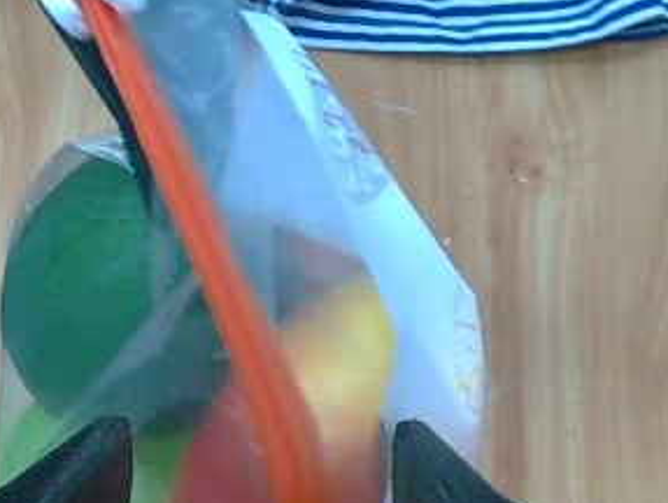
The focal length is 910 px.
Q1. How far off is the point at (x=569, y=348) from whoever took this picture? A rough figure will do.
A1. 0.41 m.

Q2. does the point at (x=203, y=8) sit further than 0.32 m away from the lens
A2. Nope.

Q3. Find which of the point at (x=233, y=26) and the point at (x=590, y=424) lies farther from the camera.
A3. The point at (x=590, y=424).

